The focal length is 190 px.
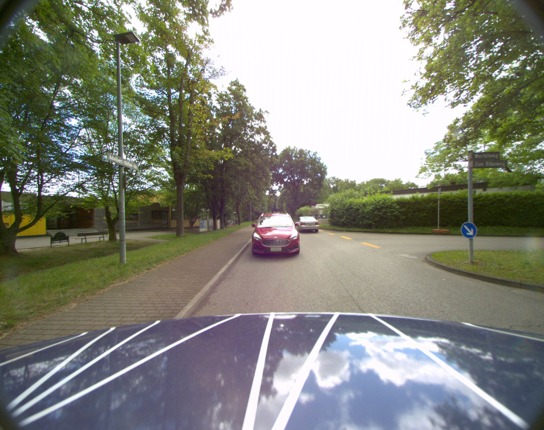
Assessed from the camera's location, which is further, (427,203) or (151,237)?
(151,237)

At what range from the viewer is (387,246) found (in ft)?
30.7

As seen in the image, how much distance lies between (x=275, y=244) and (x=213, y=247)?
3.97m

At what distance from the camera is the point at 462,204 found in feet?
42.6

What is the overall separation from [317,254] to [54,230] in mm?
27977

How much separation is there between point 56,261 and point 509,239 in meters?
24.8

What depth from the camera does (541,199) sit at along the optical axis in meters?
11.5

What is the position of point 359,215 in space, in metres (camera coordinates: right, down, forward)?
(7.46, -0.10, 16.46)

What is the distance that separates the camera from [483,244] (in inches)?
361

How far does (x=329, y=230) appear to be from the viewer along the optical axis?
60.5 feet

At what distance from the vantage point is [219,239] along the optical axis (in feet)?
38.8

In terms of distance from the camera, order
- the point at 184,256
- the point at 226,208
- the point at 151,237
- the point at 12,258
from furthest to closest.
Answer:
the point at 151,237, the point at 226,208, the point at 12,258, the point at 184,256

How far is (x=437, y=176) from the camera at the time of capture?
20.1 meters

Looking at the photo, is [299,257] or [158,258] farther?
[299,257]

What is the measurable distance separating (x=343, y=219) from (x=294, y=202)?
2984 cm

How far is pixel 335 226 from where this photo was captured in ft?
61.1

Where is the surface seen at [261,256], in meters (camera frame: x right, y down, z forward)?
(-0.42, 1.38, 6.77)

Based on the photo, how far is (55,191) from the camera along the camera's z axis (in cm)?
1267

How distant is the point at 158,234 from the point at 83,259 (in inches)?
533

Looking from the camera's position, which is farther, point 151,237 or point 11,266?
point 151,237

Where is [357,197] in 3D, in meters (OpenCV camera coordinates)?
(8.46, -1.98, 19.04)

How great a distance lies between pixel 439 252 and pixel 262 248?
7083mm

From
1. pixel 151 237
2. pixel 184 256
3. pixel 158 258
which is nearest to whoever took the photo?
pixel 158 258
